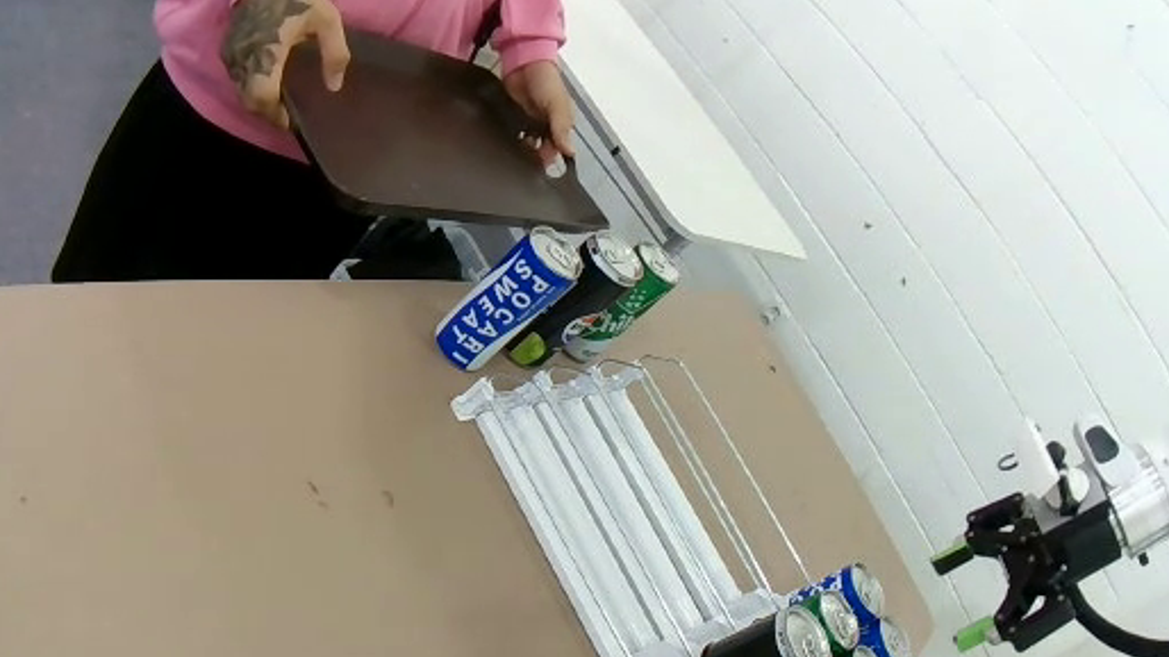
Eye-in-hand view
Query: Let me know the depth of the dark tray located at (417, 142).
Result: around 774 mm
Query: Which object, the can located at (540, 269) or the rack located at (594, 448), has more distance to the camera?
Result: the rack
Query: Ignore everything else; how wide is the can located at (540, 269)?
Result: around 48 mm
Query: Q: distance between the rack located at (594, 448) and the dark tray located at (417, 142)?
Result: around 350 mm
